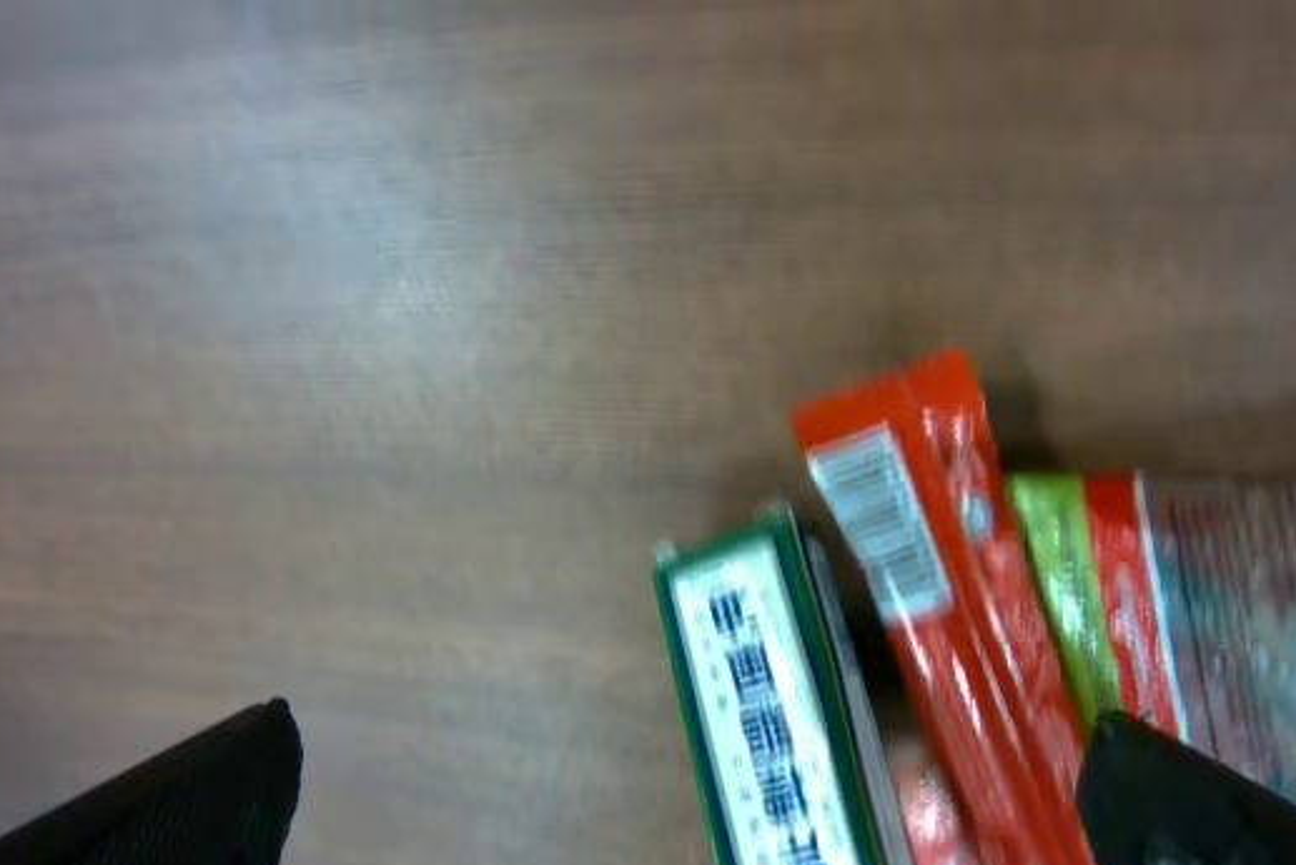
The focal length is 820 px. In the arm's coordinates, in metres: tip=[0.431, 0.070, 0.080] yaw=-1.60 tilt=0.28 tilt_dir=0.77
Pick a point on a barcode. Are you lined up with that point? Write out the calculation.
Barcode: pixel (861, 472)
Going straight down, the gripper lands at: (759, 552)
Error right in the image ≈ 0.018 m
Error up in the image ≈ 0.018 m
Image right, in the arm's axes = (cos(yaw), sin(yaw)) = (cos(-1.60), sin(-1.60)) = (-0.029, -1.000)
Image up, in the arm's axes = (-sin(yaw), cos(yaw)) = (1.000, -0.029)
Move = error right × image right + error up × image up = 0.018 × (-0.029, -1.000) + 0.018 × (1.000, -0.029) = (0.017, -0.019) m
New position = tip + move = (0.431, 0.070) + (0.017, -0.019) = (0.448, 0.051) m
Length of the move = √(0.017² + (-0.019)²) = 0.025 m
Lined up (within 0.02 m)? 0.025 ≥ 0.02, so no
